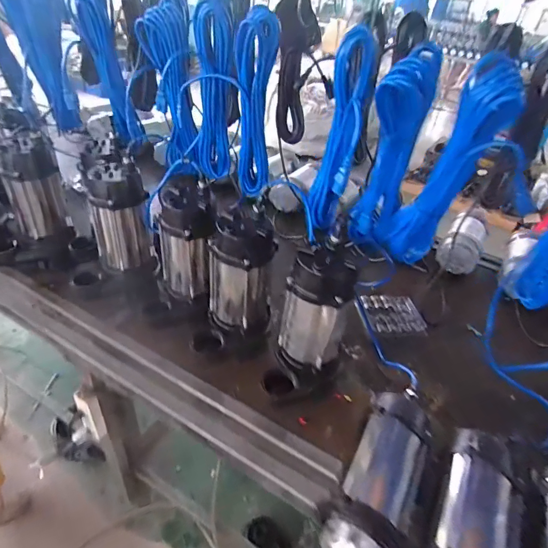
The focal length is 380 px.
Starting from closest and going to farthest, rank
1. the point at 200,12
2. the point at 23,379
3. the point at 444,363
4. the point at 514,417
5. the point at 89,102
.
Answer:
the point at 200,12 < the point at 514,417 < the point at 444,363 < the point at 23,379 < the point at 89,102

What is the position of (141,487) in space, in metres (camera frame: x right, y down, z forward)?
(-0.473, 0.760, 1.356)

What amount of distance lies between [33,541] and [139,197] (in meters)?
1.21

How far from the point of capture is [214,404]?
803 millimetres

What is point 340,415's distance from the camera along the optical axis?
0.80 metres

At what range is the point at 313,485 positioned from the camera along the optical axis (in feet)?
2.28

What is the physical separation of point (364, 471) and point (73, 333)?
79.8 centimetres

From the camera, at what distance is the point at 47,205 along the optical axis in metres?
1.02

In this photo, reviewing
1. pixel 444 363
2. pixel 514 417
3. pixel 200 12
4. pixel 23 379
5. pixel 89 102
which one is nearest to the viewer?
pixel 200 12

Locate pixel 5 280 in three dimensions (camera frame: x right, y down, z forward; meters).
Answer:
(-0.728, 0.019, 1.032)

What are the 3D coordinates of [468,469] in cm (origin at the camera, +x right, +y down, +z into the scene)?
(33.2, 33.5, 65.1)

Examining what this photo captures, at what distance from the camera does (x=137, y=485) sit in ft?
4.45

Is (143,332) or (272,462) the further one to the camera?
(143,332)

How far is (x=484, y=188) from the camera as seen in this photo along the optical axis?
38.87 inches

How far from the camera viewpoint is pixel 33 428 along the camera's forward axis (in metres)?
1.55

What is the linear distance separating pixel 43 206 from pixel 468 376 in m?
1.21

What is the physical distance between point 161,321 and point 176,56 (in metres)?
0.56

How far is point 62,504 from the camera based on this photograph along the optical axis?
1.33 metres

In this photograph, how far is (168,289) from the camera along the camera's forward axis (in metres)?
0.92

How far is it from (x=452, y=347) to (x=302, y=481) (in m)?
0.58

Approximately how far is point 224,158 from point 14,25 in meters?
0.68

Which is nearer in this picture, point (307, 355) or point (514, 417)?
point (307, 355)
